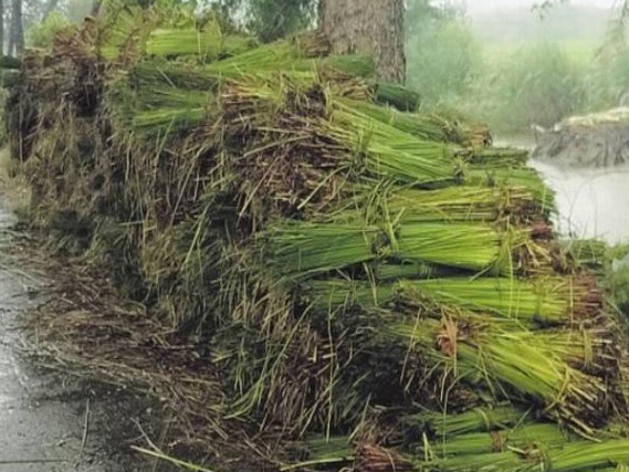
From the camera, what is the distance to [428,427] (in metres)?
2.07

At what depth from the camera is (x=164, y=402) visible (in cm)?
276

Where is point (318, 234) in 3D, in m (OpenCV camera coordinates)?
(0.01, 0.00, 2.23)

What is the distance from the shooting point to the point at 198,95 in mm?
2906

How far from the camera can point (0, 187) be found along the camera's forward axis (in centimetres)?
596

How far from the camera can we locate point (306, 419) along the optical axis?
2.29 m

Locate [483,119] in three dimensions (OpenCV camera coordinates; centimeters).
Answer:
(68, -47, 331)

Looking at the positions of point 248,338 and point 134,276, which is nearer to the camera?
point 248,338

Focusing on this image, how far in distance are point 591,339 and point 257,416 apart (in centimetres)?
102

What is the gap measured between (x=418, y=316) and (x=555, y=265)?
42 centimetres

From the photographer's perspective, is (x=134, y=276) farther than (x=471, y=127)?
Yes

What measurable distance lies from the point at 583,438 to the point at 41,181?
372 cm

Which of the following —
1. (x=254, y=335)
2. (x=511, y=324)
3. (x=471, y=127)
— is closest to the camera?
(x=511, y=324)

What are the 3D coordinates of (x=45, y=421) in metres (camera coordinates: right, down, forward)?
(-0.86, 0.60, 2.64)

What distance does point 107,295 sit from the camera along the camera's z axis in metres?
3.81

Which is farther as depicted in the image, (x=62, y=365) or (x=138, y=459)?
(x=62, y=365)

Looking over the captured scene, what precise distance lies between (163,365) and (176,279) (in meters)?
0.33

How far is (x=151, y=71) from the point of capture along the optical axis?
3085 mm

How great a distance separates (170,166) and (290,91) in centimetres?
74

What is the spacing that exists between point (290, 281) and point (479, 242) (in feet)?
1.72

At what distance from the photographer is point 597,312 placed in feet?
7.04

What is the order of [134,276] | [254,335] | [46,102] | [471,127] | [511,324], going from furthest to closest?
[46,102], [134,276], [471,127], [254,335], [511,324]

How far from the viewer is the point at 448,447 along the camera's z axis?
2029 mm
